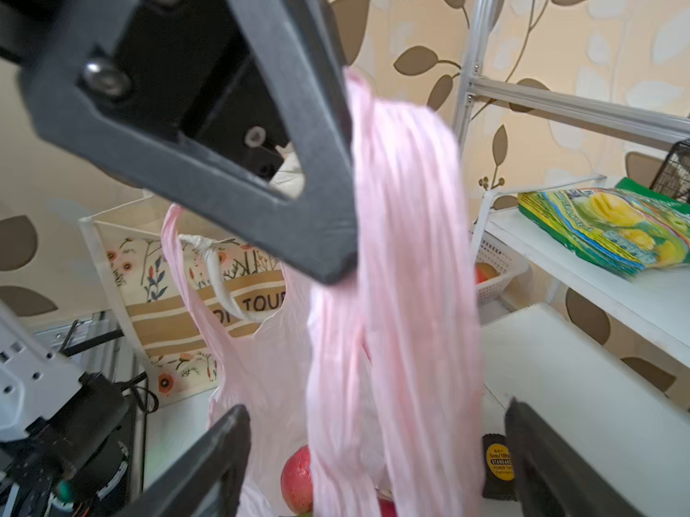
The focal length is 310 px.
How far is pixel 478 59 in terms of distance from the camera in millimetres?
665

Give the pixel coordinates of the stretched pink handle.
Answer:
(403, 263)

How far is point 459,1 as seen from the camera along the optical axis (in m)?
0.612

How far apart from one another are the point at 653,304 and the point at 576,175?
433 millimetres

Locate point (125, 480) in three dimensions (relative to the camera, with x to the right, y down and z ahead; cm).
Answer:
(-26.5, 25.4, 42.4)

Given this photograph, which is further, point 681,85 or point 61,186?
point 61,186

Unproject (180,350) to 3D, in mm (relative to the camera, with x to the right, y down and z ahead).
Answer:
(-234, 124, 486)

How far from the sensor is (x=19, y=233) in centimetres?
54.4

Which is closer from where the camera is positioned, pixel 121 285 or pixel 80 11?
pixel 80 11

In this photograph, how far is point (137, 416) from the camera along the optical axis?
1.604 ft

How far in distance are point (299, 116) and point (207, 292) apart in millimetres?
441

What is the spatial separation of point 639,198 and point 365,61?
0.519m

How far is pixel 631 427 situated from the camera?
11.94 inches

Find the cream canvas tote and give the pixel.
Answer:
(194, 284)

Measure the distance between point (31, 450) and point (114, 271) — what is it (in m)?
0.163

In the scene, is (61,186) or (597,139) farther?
(61,186)

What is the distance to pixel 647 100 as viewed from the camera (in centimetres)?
41.3

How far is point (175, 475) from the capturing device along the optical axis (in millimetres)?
74

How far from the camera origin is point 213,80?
85mm
